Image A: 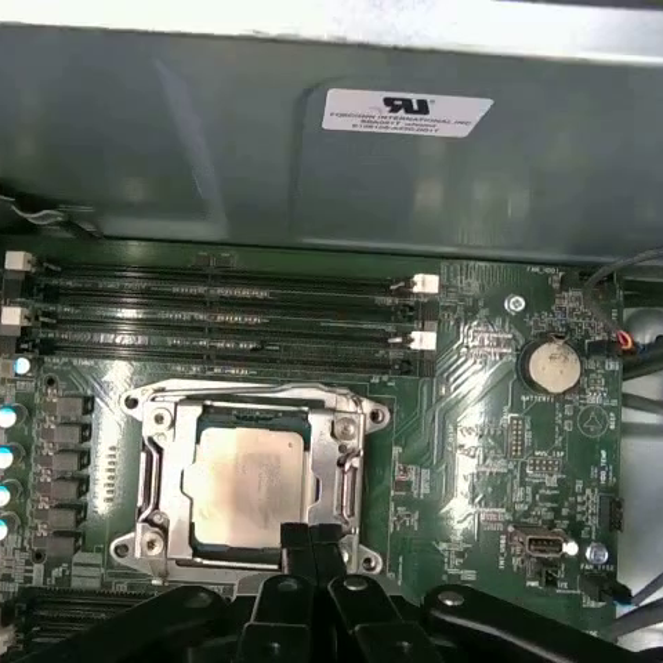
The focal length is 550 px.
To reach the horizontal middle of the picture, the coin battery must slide left.
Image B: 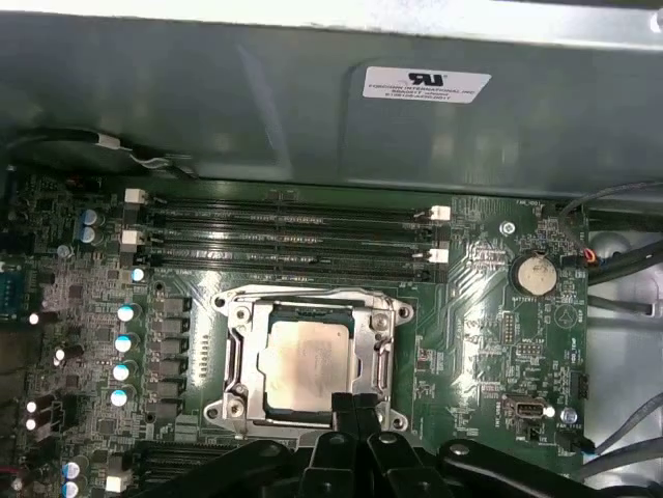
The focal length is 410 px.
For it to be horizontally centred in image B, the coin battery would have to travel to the left.
